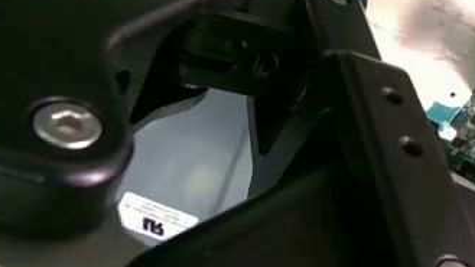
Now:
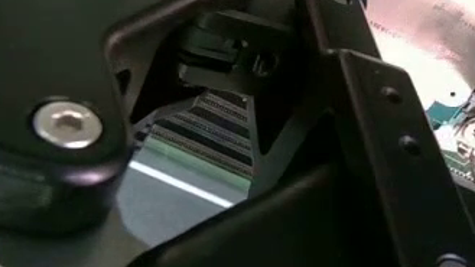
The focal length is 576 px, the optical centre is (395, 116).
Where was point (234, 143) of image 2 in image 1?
hidden
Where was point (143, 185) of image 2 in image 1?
hidden
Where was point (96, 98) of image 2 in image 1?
on the gripper
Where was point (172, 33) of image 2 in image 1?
on the gripper
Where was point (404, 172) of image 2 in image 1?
on the gripper
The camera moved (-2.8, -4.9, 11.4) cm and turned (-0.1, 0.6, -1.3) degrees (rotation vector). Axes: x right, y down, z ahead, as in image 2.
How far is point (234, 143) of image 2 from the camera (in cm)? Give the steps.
In image 1: hidden, so can't triangulate
Depth by eye ≈ 18.7 cm
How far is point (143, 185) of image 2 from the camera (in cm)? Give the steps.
In image 1: hidden, so can't triangulate
Depth by eye ≈ 18.3 cm
